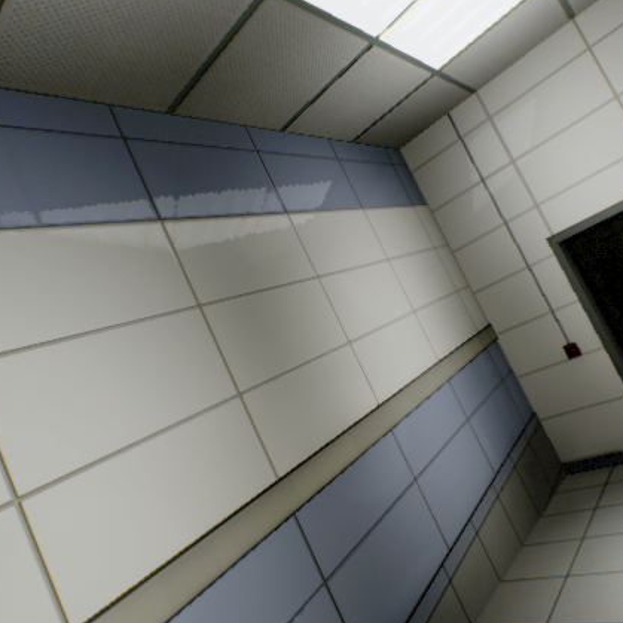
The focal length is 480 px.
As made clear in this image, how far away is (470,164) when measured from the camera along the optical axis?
4.73 meters

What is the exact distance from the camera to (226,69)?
2.72 metres

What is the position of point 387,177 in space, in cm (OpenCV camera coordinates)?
(78, -136, 470)

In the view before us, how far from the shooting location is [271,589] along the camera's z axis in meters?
2.18

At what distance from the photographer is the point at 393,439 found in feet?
10.3

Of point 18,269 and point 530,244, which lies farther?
point 530,244

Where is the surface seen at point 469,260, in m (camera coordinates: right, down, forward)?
(1.71, -0.55, 4.95)

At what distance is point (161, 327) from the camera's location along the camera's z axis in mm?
2332

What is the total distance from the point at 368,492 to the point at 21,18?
279 cm

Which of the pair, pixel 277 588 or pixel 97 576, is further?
pixel 277 588

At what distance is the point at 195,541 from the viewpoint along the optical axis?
1992 millimetres

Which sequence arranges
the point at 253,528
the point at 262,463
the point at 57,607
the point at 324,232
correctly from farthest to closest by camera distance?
the point at 324,232 > the point at 262,463 > the point at 253,528 > the point at 57,607

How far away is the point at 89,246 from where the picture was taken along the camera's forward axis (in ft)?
7.40

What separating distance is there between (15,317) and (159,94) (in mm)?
1478

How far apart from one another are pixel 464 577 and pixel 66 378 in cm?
266

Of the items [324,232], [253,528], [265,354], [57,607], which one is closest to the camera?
[57,607]

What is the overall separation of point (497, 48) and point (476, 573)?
4062 mm

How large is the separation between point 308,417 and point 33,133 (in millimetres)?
1940

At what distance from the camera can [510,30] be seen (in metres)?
3.62

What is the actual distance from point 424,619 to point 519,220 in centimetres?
354

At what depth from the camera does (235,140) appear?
3.28 m

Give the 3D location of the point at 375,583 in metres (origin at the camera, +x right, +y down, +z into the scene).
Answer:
(0.36, 1.45, 2.58)

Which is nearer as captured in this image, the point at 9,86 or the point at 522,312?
the point at 9,86
